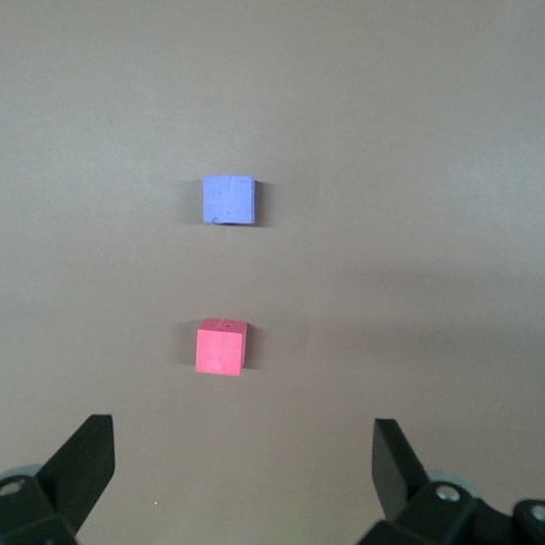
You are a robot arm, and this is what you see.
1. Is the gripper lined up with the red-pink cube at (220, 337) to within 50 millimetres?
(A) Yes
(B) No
(B) No
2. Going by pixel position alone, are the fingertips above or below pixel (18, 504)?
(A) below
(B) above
(B) above
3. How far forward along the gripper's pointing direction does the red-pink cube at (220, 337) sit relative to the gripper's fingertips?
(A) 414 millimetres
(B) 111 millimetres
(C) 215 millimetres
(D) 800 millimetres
(A) 414 millimetres
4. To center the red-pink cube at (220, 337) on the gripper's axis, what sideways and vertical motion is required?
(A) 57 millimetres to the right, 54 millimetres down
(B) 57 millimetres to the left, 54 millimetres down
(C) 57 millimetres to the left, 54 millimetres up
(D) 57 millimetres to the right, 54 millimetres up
(B) 57 millimetres to the left, 54 millimetres down
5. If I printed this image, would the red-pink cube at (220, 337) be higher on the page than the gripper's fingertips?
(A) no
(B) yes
(B) yes
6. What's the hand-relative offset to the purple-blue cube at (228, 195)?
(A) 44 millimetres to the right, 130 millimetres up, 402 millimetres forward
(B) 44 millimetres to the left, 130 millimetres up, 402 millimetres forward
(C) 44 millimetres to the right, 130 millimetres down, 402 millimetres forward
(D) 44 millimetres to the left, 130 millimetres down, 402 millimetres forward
(B) 44 millimetres to the left, 130 millimetres up, 402 millimetres forward
